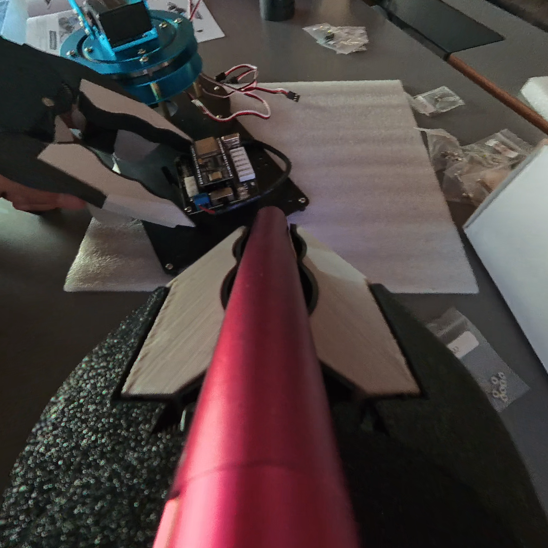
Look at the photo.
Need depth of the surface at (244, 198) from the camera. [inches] 9 inches
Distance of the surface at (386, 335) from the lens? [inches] 3 inches
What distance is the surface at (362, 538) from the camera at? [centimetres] 4 centimetres
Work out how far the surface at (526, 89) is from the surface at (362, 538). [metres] 0.46 metres
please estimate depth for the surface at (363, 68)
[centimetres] 35 centimetres
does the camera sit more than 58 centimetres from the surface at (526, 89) no
